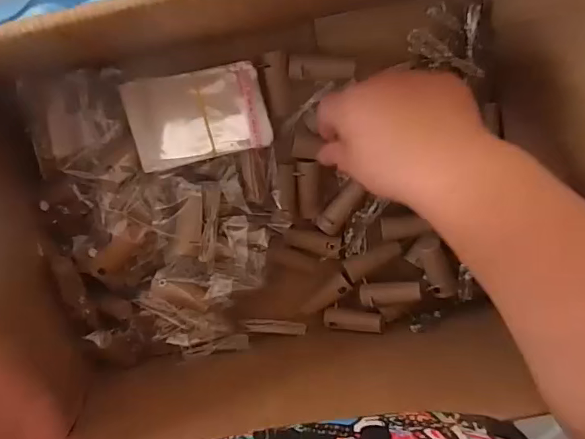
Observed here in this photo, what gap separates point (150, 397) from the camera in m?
0.344

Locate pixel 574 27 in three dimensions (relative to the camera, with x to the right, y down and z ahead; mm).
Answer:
(163, -112, 290)

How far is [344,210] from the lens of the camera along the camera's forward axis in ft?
1.263

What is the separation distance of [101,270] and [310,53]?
0.237m

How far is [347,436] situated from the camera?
0.254 m

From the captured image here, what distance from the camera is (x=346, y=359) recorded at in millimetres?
375

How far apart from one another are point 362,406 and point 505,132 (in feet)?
0.788

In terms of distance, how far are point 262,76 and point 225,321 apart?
0.216 meters

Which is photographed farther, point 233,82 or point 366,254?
point 366,254

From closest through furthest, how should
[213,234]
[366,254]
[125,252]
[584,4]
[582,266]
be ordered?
[582,266]
[584,4]
[125,252]
[213,234]
[366,254]

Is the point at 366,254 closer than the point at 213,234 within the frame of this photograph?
No

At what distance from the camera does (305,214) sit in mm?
395

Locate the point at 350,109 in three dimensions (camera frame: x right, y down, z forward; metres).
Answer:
(0.033, -0.067, 0.286)

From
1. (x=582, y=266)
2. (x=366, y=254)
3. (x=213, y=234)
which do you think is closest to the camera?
(x=582, y=266)

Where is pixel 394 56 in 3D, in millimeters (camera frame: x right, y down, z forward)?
(76, -125, 363)

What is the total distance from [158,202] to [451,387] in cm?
24.9

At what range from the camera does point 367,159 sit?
284 mm

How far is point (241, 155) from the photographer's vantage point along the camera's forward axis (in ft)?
1.209

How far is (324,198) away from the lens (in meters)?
0.392

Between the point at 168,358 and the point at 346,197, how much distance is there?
0.211 meters

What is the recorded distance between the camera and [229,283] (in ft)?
1.168

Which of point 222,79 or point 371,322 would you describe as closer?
point 222,79

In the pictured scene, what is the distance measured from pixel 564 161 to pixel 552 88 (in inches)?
1.90
